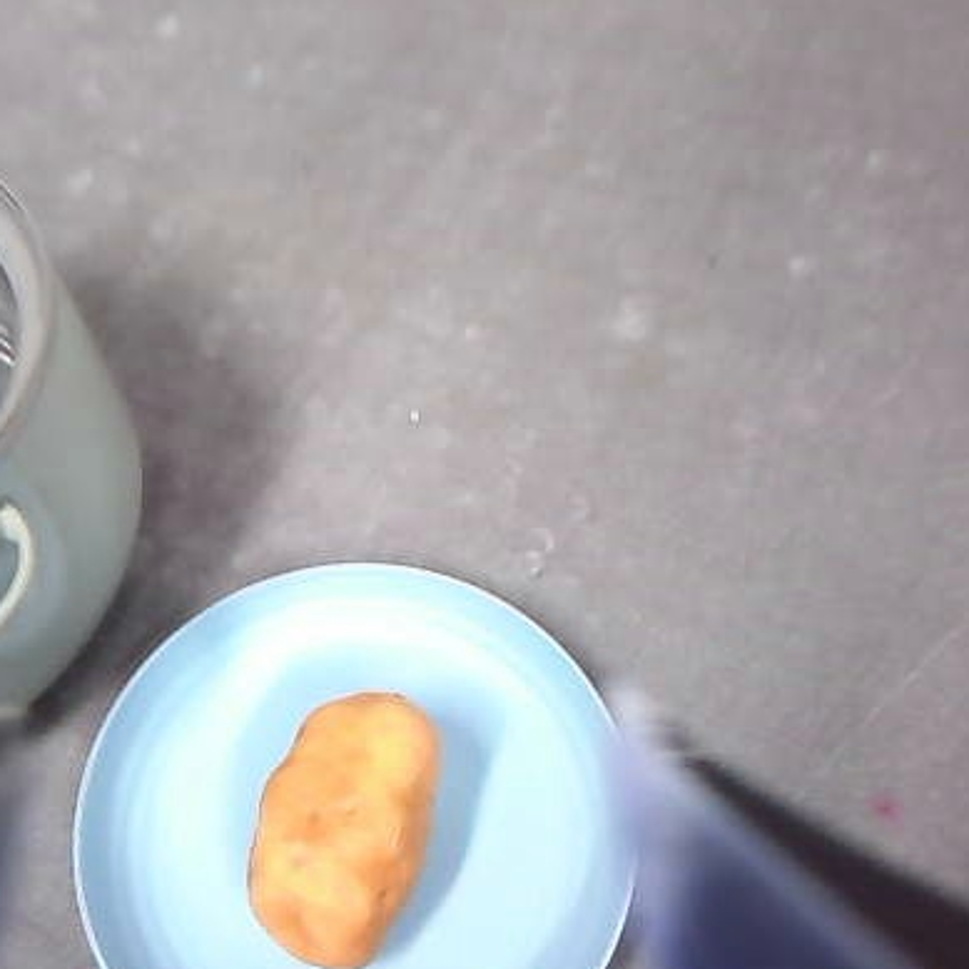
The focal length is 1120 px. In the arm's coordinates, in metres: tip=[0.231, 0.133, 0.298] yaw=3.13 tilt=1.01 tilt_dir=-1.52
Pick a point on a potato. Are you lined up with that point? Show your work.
Potato: at (342, 828)
Where the gripper would land if lowered straight down: below the picture
Gap right in the picture ~ -0.013 m
Gap up in the picture ~ 0.079 m
Picture right, in the arm's axes = (cos(yaw), sin(yaw)) = (cos(3.13), sin(3.13)) = (-1.000, 0.012)
Picture up, in the arm's axes = (-sin(yaw), cos(yaw)) = (-0.012, -1.000)
Move = gap right * picture right + gap up * picture up = -0.013 * (-1.000, 0.012) + 0.079 * (-0.012, -1.000) = (0.012, -0.079) m
Goal = tip + move = (0.231, 0.133) + (0.012, -0.079) = (0.243, 0.054) m
Distance to move = sqrt(0.012**2 + (-0.079)**2) = 0.080 m
Lined up (within 0.02 m)? 0.080 >= 0.02, so no
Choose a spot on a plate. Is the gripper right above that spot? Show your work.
Plate: at (185, 855)
Where the gripper would land if lowered straight down: below the picture
Gap right in the picture ~ -0.075 m
Gap up in the picture ~ 0.091 m
Picture right, in the arm's axes = (cos(yaw), sin(yaw)) = (cos(3.13), sin(3.13)) = (-1.000, 0.012)
Picture up, in the arm's axes = (-sin(yaw), cos(yaw)) = (-0.012, -1.000)
Move = gap right * picture right + gap up * picture up = -0.075 * (-1.000, 0.012) + 0.091 * (-0.012, -1.000) = (0.074, -0.092) m
Goal = tip + move = (0.231, 0.133) + (0.074, -0.092) = (0.305, 0.041) m
Distance to move = sqrt(0.074**2 + (-0.092)**2) = 0.118 m
Lined up (within 0.02 m)? 0.118 >= 0.02, so no
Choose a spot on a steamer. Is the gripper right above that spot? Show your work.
Steamer: at (48, 554)
Where the gripper would land if lowered straight down: below the picture
Gap right in the picture ~ -0.116 m
Gap up in the picture ~ 0.171 m
Picture right, in the arm's axes = (cos(yaw), sin(yaw)) = (cos(3.13), sin(3.13)) = (-1.000, 0.012)
Picture up, in the arm's axes = (-sin(yaw), cos(yaw)) = (-0.012, -1.000)
Move = gap right * picture right + gap up * picture up = -0.116 * (-1.000, 0.012) + 0.171 * (-0.012, -1.000) = (0.114, -0.172) m
Goal = tip + move = (0.231, 0.133) + (0.114, -0.172) = (0.345, -0.039) m
Distance to move = sqrt(0.114**2 + (-0.172)**2) = 0.206 m
Lined up (within 0.02 m)? 0.206 >= 0.02, so no
